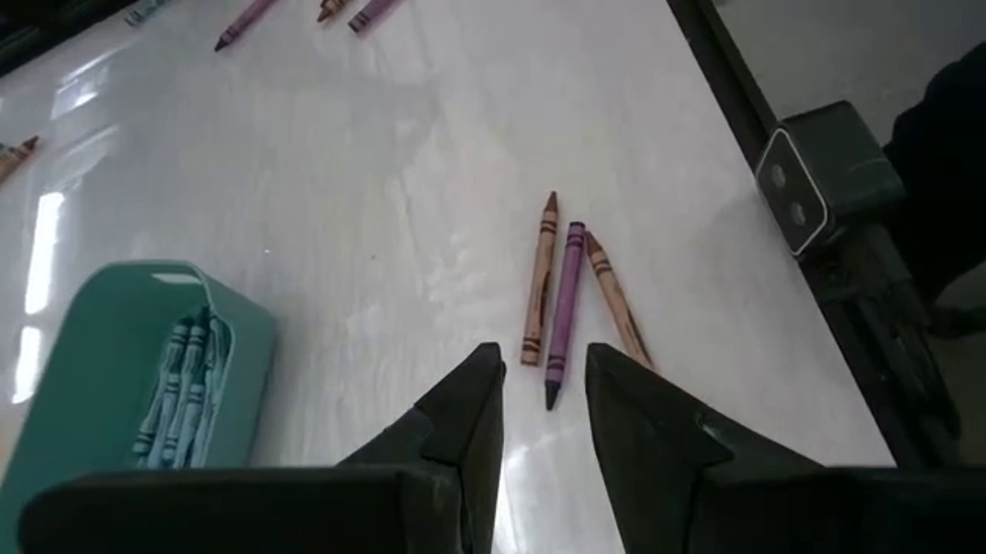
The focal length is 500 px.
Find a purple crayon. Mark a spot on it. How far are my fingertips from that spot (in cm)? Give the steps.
Where the fingertips would meet: at (543, 369), depth ≈ 11.0 cm
Purple crayon: at (576, 228), depth ≈ 25.6 cm
Forward = object depth − fingertip depth = 25.6 − 11.0 = 14.6 cm
Right of the fingertips ≈ 3.1 cm
Down from the fingertips ≈ -4.6 cm
Total distance = √(forward² + right² + down²) = √(14.6² + 3.1² + (-4.6)²) = 15.6 cm
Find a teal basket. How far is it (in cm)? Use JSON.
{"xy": [131, 300], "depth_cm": 29.5}
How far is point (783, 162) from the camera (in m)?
0.20
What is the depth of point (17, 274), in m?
0.42
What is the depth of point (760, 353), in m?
0.21
